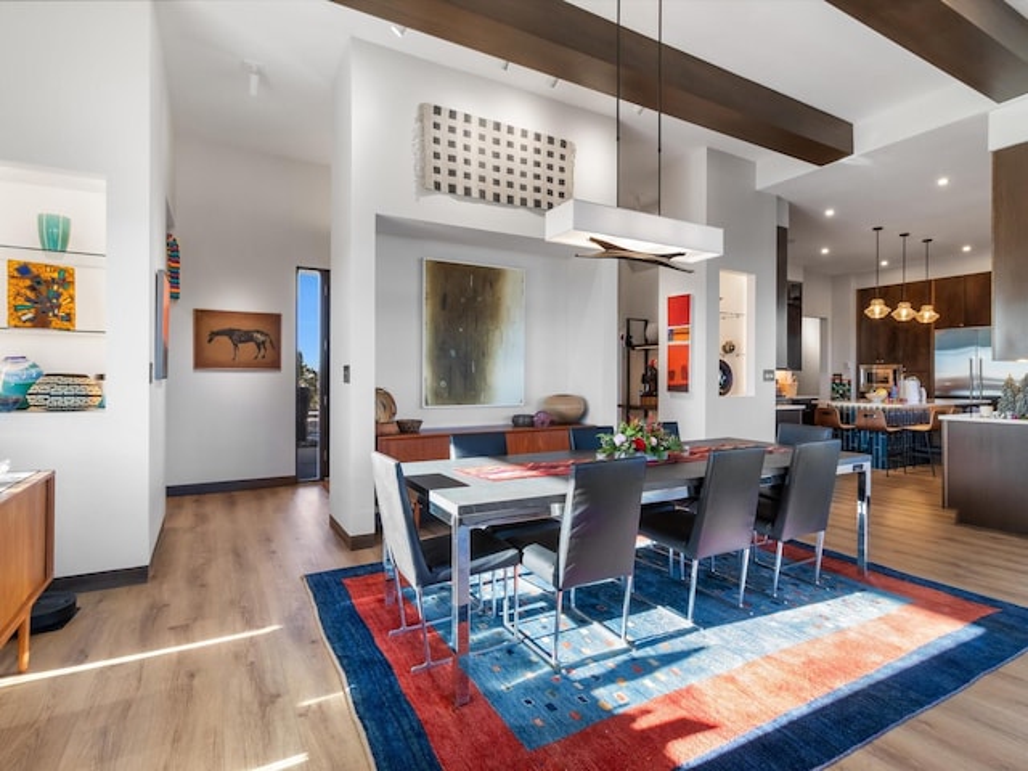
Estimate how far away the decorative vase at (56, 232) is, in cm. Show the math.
Edge pixels: (53, 213), (53, 252)
Physical span ≈ 22.8 cm
Span in the image = 252 - 213 = 39 px
Focal length ≈ 570 px
Distance = focal length * physical span / span in the image = 570 * 22.8 / 39 = 333.2 cm
